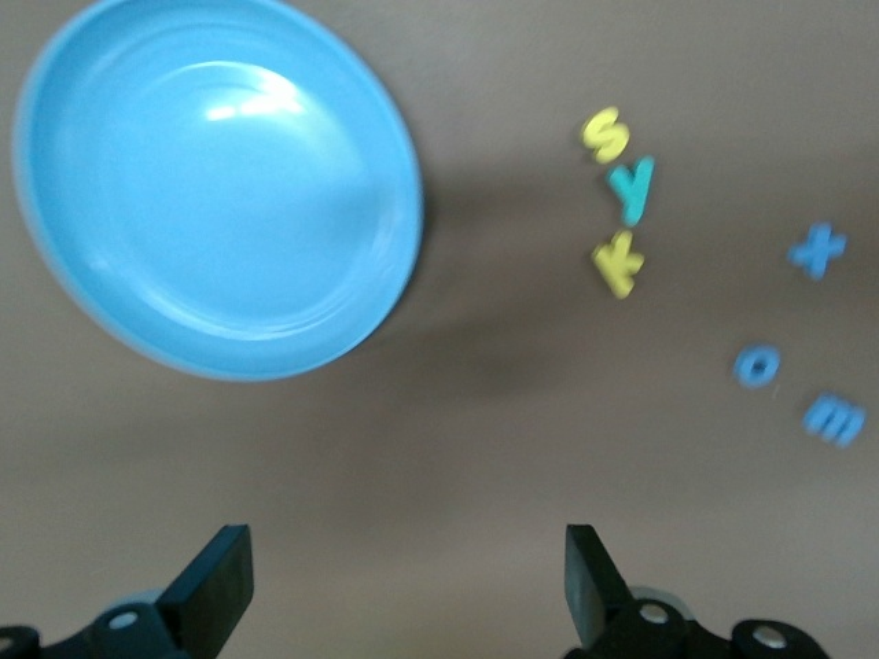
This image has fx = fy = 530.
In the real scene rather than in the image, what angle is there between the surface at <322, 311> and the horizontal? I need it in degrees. 22
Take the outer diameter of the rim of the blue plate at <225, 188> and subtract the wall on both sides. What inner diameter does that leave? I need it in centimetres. 19.2
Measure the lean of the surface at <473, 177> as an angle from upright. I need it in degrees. 90
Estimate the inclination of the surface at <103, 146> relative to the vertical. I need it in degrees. 68
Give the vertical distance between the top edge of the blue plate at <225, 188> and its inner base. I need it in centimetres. 2.1
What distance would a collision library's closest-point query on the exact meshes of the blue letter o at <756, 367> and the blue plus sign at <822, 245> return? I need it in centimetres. 4.8
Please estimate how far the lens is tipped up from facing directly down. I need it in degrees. 22
